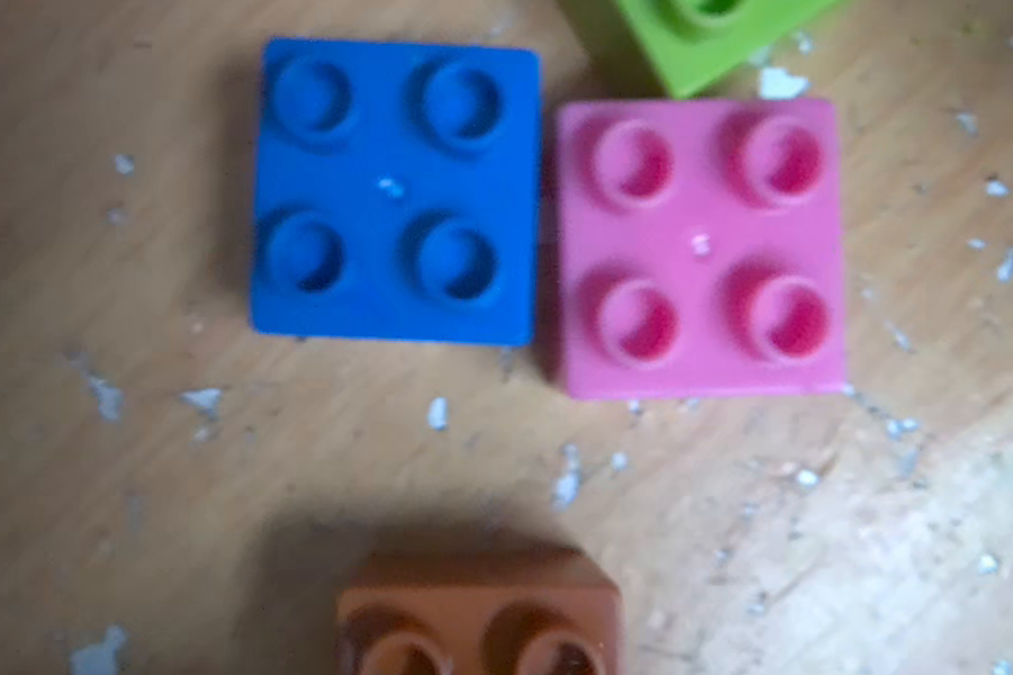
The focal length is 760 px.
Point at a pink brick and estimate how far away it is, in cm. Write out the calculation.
Pixel: (698, 187)
Edge pixels: (560, 252), (840, 244)
Size in the image = sqrt((840 - 560)^2 + (252 - 244)^2) = 280 px
True size ≈ 3.1 cm
Distance = focal length * true size / size in the image = 760 * 3.1 / 280 = 8.4 cm
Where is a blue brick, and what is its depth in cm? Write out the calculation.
Pixel: (398, 131)
Edge pixels: (255, 185), (537, 198)
Size in the image = sqrt((537 - 255)^2 + (198 - 185)^2) = 282 px
True size ≈ 3.0 cm
Distance = focal length * true size / size in the image = 760 * 3.0 / 282 = 8.1 cm
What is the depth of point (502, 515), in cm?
10.2
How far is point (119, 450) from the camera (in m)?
0.101
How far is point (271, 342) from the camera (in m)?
0.102
